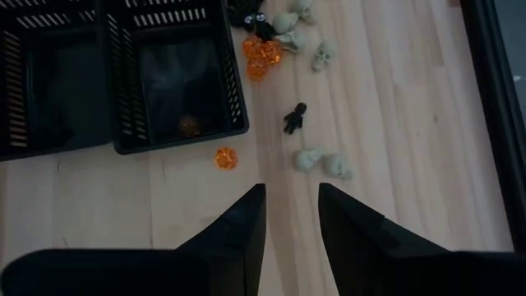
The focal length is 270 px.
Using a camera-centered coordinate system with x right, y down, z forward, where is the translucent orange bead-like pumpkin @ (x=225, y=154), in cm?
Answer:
(-4.0, 0.5, 27.0)
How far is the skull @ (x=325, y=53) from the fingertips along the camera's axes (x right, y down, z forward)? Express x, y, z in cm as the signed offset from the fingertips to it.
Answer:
(5.6, -12.4, 18.3)
